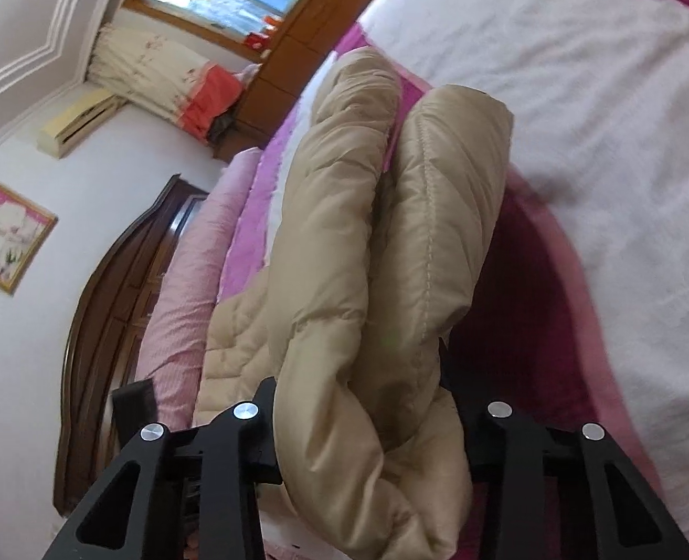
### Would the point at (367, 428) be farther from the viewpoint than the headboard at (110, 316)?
Nope

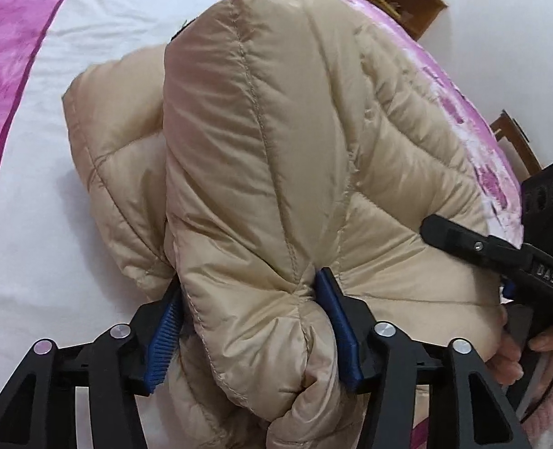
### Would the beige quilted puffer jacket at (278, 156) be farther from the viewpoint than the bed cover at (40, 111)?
Nope

